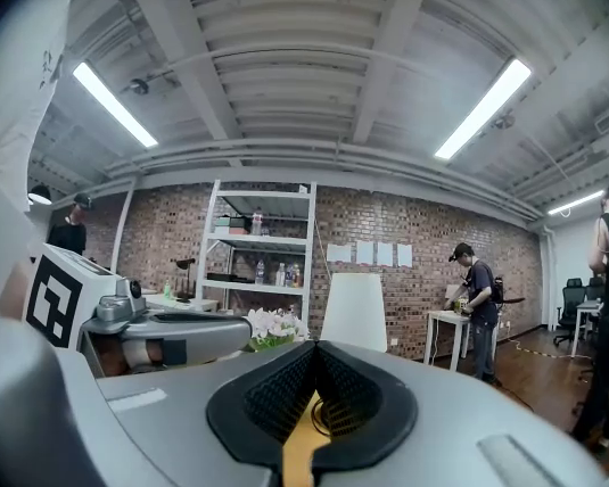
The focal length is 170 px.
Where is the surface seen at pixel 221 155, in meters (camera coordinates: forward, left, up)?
(1.979, 1.058, 1.124)

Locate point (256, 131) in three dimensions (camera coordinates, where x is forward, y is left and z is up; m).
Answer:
(2.090, 0.656, 1.510)

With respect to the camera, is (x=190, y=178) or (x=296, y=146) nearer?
(x=296, y=146)

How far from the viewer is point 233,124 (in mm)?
1844

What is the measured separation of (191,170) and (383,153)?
2689mm

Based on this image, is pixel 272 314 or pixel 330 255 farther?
pixel 330 255

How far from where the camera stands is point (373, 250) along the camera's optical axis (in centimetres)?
199.7

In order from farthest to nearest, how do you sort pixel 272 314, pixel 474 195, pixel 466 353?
pixel 474 195
pixel 466 353
pixel 272 314

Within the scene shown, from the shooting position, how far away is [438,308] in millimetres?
1809

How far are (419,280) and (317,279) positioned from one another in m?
1.338

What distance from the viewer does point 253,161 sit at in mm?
2308

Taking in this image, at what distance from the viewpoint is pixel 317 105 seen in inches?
64.71

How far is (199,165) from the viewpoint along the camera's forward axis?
2322 mm

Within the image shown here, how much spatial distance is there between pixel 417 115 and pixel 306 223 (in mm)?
1835

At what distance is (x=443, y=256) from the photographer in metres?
1.957

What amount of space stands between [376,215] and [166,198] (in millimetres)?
3068

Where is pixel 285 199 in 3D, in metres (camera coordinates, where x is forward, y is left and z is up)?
(1.576, 0.181, 0.407)

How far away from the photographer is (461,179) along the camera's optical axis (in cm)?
182.2

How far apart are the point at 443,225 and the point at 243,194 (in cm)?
263.4

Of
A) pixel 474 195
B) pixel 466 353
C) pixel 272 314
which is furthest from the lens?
pixel 474 195

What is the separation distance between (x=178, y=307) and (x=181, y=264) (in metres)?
0.508

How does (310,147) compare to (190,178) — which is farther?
(190,178)

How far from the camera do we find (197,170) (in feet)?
7.654
